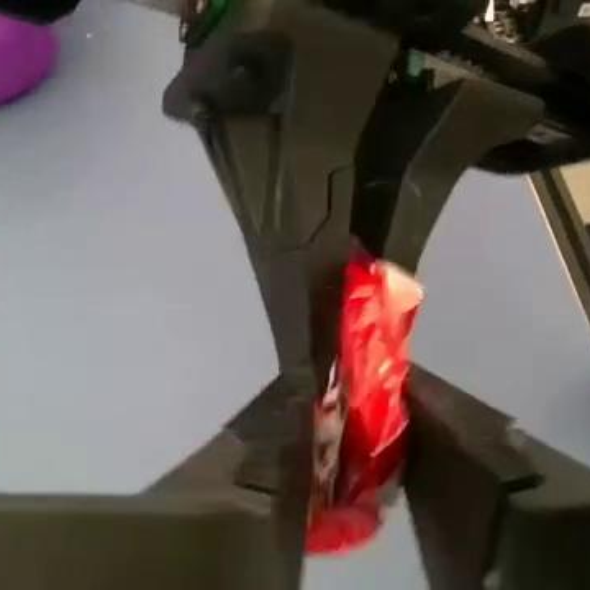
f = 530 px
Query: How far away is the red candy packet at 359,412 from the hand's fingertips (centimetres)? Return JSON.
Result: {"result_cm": 2.0}
